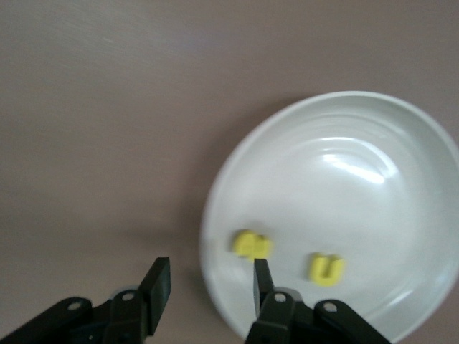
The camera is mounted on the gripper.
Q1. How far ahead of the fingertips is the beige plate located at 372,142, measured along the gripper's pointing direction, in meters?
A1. Still 0.049 meters.

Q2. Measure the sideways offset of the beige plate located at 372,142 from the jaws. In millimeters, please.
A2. That's 116 millimeters right.

